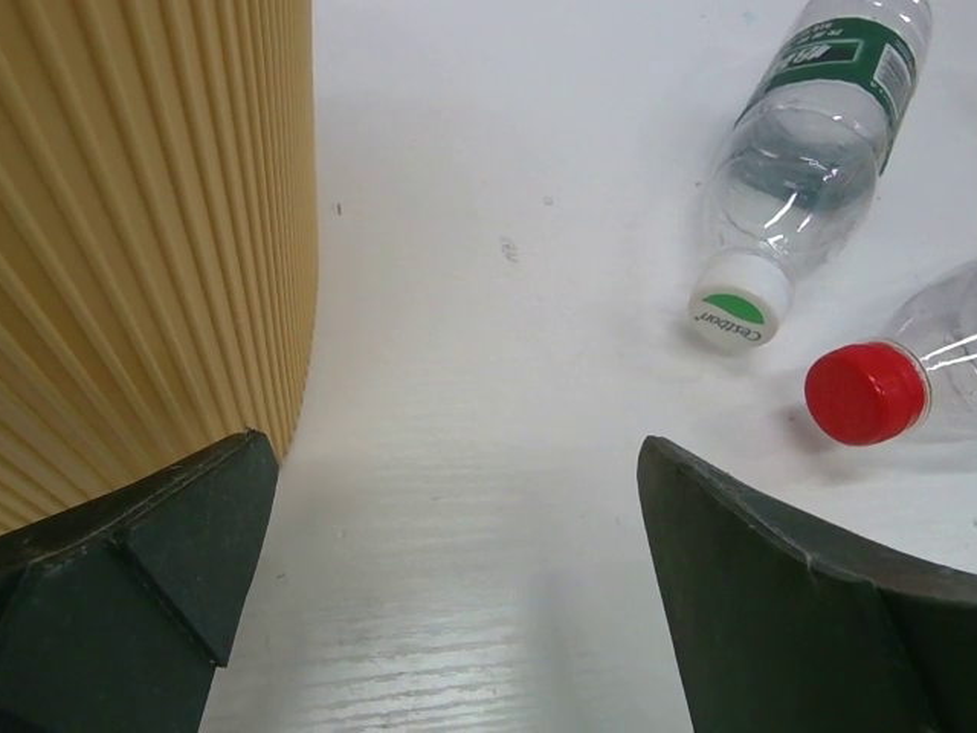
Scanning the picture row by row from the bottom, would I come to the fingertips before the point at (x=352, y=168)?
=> yes
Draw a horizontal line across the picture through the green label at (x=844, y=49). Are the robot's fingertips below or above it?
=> below
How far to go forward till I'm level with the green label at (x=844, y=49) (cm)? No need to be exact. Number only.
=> 20
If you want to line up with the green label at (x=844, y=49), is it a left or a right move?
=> right
